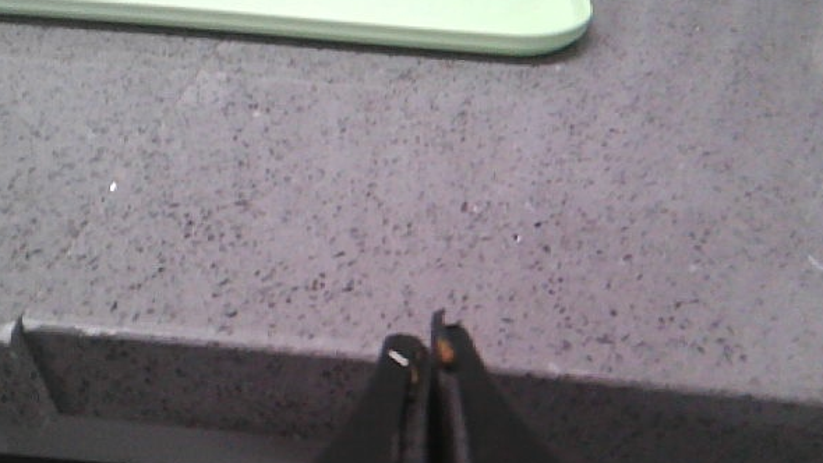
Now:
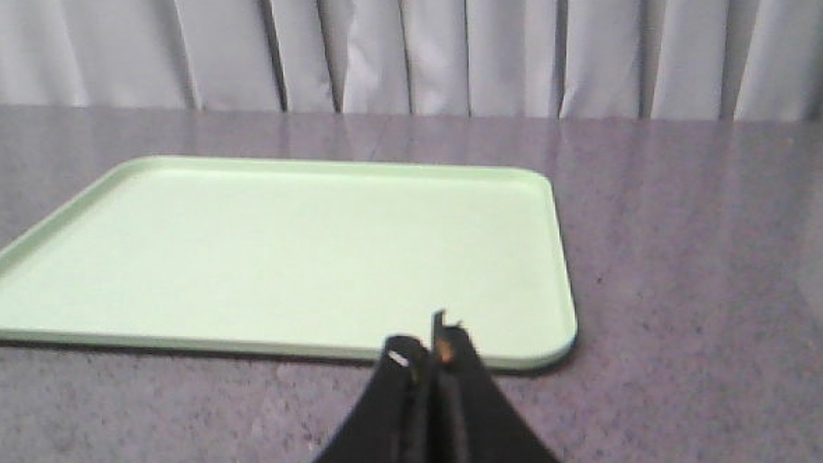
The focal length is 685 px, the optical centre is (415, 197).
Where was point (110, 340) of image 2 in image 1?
[7, 4]
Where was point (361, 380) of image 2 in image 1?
[324, 59]
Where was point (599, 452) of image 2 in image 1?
[612, 130]
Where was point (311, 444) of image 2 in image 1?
[258, 112]
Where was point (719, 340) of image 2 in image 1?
[758, 39]
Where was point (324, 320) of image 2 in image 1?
[279, 2]
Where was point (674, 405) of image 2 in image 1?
[704, 92]
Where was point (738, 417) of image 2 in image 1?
[782, 105]
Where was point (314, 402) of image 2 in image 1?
[263, 76]
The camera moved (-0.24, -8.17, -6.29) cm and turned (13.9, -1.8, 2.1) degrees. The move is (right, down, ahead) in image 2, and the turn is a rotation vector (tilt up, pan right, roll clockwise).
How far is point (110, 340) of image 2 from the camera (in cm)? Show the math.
Match in image 1: (7, 4)
Lens distortion: small
With the camera's turn undone = (7, 4) rotated by (-13.9, 1.8, -2.1) degrees = (45, 191)
Shift in y = 191 - 340 = -149 px
Pixels from centre = 191 - 197 = -6 px
Depth = (focal length * move down - pixels from centre * move ahead) / shift = (685 * (-8.17) - (-6) * (-6.29)) / (-149) = (-5596.45 - 37.74) / (-149) = -5634.19 / (-149) = 37.8 cm
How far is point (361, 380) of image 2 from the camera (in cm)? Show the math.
Match in image 1: (324, 59)
Lens distortion: small
With the camera's turn undone = (324, 59) rotated by (-13.9, 1.8, -2.1) degrees = (346, 230)
Shift in y = 230 - 380 = -150 px
Pixels from centre = 230 - 197 = 33 px
Depth = (focal length * move down - pixels from centre * move ahead) / shift = (685 * (-8.17) - 33 * (-6.29)) / (-150) = (-5596.45 - (-207.57)) / (-150) = -5388.88 / (-150) = 35.9 cm
